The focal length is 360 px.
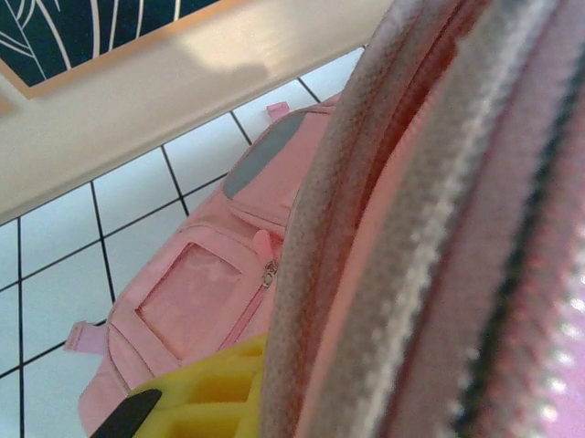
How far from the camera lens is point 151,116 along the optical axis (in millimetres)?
462

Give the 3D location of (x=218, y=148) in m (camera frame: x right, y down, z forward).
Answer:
(-0.088, -0.089, 0.441)

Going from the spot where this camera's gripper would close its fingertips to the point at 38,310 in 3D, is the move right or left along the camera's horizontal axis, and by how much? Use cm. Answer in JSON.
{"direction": "left", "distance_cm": 26.3}

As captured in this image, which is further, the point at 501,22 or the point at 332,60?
the point at 332,60

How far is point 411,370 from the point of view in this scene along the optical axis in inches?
1.74

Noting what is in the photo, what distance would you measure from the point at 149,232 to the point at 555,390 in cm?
40.2

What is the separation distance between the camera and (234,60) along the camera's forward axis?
455 mm

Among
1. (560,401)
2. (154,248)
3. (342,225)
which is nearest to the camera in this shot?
(560,401)

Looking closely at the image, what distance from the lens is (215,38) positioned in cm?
42.7

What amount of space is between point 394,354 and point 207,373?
0.134 feet

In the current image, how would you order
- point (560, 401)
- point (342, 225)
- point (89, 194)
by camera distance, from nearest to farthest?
point (560, 401) → point (342, 225) → point (89, 194)

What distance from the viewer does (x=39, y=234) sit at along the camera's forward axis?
16.88 inches

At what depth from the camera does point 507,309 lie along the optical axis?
41mm

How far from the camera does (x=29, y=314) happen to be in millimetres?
371

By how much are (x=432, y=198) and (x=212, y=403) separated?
4.9 cm

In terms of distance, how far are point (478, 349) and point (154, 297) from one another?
0.848 feet

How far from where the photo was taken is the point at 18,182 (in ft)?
1.482

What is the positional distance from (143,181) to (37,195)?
15.4 centimetres

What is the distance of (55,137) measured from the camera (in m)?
0.432

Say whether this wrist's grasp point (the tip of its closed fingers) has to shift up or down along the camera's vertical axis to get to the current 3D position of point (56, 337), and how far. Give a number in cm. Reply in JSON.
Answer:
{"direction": "down", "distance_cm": 8.0}

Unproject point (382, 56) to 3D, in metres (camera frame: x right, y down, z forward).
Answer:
(0.015, -0.028, 0.061)

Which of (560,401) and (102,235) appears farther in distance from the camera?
(102,235)

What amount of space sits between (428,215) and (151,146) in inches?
18.82

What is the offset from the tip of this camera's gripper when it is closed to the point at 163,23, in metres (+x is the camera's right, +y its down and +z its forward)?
(-0.142, -0.253, 0.301)

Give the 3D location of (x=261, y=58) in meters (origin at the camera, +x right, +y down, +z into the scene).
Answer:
(-0.038, -0.211, 0.468)

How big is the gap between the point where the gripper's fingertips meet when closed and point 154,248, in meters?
0.322
